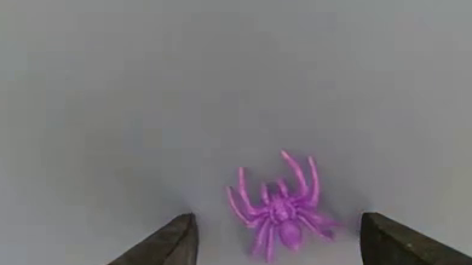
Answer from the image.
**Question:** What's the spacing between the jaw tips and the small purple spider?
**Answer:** 0.9 cm

